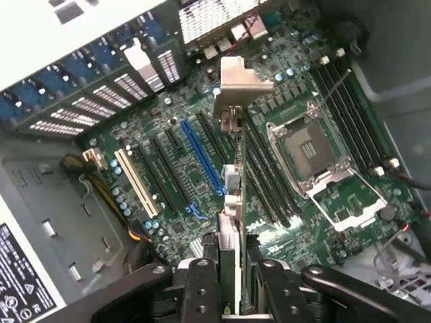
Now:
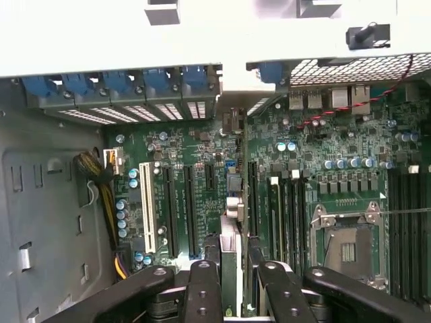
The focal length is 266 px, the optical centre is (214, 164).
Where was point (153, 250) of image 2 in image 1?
[156, 213]
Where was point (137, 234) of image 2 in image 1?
[139, 209]
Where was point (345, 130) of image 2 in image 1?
[260, 56]
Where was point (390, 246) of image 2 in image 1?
[339, 129]
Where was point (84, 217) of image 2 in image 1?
[88, 204]
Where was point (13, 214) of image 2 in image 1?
[27, 201]
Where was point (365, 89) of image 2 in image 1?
[256, 17]
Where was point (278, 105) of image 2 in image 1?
[198, 61]
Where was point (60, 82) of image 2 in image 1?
[20, 102]
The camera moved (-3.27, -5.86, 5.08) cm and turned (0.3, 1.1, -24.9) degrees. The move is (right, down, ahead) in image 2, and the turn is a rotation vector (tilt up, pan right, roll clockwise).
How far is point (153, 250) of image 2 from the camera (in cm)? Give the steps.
In image 1: (156, 213)
Lens distortion: small
Corrected for the turn = (156, 213) rotated by (-0.3, -1.1, 24.9) degrees = (135, 184)
Shift in y = 184 - 250 = -66 px
Pixels from centre = 184 - 164 = 20 px
Depth = (focal length * move down - pixels from centre * move ahead) / shift = (266 * (-5.86) - 20 * 5.08) / (-66) = (-1558.76 - 101.6) / (-66) = -1660.36 / (-66) = 25.2 cm
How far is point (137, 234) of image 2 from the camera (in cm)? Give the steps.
In image 1: (139, 209)
Lens distortion: small
Corrected for the turn = (139, 209) rotated by (-0.3, -1.1, 24.9) degrees = (121, 174)
Shift in y = 174 - 234 = -60 px
Pixels from centre = 174 - 164 = 10 px
Depth = (focal length * move down - pixels from centre * move ahead) / shift = (266 * (-5.86) - 10 * 5.08) / (-60) = (-1558.76 - 50.8) / (-60) = -1609.56 / (-60) = 26.8 cm
